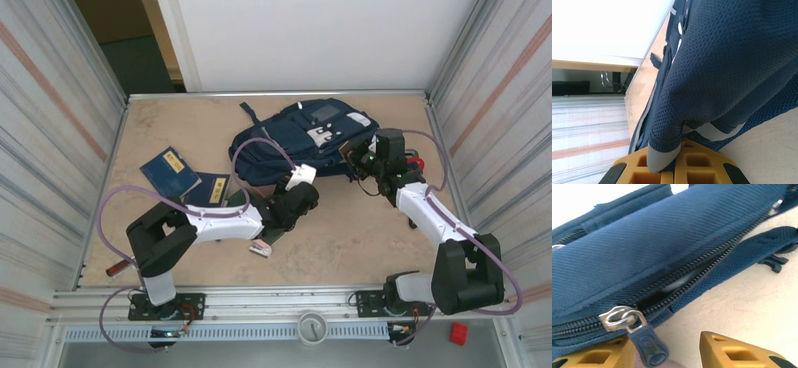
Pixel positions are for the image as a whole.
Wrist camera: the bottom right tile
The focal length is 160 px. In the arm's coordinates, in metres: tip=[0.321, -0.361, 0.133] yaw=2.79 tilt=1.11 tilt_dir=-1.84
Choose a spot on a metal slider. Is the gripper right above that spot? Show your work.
Metal slider: pixel (619, 318)
Spot straight below the gripper: (666, 339)
Offset right in the picture ≈ -0.013 m
Offset up in the picture ≈ -0.004 m
Picture right, in the arm's axes = (cos(yaw), sin(yaw)) = (cos(2.79), sin(2.79)) = (-0.939, 0.344)
Picture up, in the arm's axes = (-sin(yaw), cos(yaw)) = (-0.344, -0.939)
Move = offset right × picture right + offset up × picture up = -0.013 × (-0.939, 0.344) + (-0.004) × (-0.344, -0.939) = (0.014, -0.001) m
New position = tip + move = (0.321, -0.361) + (0.014, -0.001) = (0.335, -0.362) m
Length of the move = √(0.014² + (-0.001)²) = 0.014 m
Lined up (within 0.02 m)? 0.014 < 0.02, so yes
